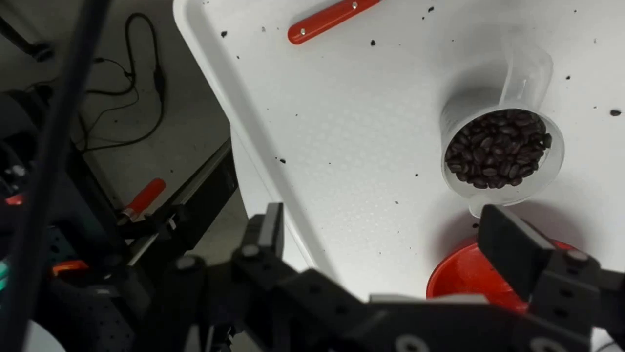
(1) Does the camera see the point at x=112, y=139 at a greater distance than the point at x=95, y=218? Reply YES or NO.
Solution: YES
(2) Which one's nearer, the point at x=347, y=137 or the point at x=394, y=42? Tell me briefly.
Solution: The point at x=394, y=42 is closer to the camera.
(3) Estimate the distance between the camera and the point at x=168, y=130. Tell me briefly.
Solution: Its depth is about 129.4 cm.
